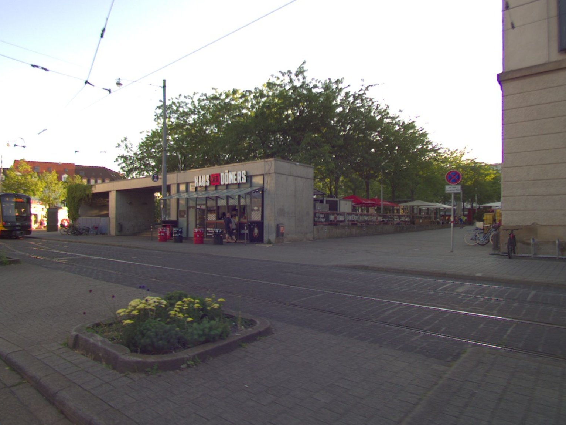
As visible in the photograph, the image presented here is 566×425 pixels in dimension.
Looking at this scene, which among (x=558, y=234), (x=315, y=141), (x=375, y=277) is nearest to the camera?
(x=375, y=277)

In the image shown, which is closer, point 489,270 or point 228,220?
point 489,270

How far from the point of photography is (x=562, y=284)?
796 centimetres

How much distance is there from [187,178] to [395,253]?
51.1ft

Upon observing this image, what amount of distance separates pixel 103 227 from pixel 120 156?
10.1 meters

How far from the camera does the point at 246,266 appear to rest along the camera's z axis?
1127cm

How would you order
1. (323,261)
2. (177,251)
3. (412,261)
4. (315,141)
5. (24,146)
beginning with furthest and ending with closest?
(315,141) > (24,146) > (177,251) > (323,261) > (412,261)

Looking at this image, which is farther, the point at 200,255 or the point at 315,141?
the point at 315,141

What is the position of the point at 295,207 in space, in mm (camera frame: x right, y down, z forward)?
(704, -312, 22127)

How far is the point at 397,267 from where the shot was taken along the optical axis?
33.5 feet

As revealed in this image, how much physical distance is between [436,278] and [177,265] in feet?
24.1

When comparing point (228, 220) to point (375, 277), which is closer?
point (375, 277)

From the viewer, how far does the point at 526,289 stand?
7763mm

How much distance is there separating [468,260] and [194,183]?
18.0m

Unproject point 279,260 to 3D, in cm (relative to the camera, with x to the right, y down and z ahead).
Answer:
(-13, 163, 1301)

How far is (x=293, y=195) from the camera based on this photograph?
22.0 metres

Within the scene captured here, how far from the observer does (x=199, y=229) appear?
2076cm

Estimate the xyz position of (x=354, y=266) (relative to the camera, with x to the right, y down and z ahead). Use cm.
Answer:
(205, 152, 1083)

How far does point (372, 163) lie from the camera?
31.1 m

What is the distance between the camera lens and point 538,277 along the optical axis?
8.43 m

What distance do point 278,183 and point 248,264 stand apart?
31.3 feet

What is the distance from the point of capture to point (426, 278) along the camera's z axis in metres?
9.11

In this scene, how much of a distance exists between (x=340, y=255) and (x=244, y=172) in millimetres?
9445
